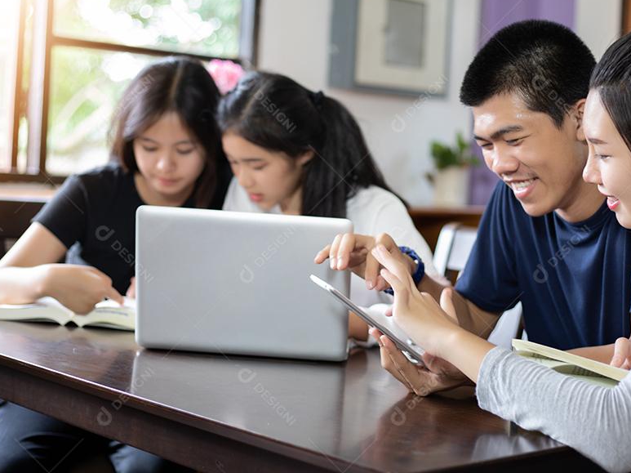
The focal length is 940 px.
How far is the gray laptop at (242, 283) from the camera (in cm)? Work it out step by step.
Edge pixels: (135, 275), (349, 290)
Physical size ≈ 31.7 cm
Size in pixels = √((349 − 135)² + (290 − 275)²) = 215 px
Depth = focal length × physical size / size in pixels = 940 × 31.7 / 215 = 138.6 cm
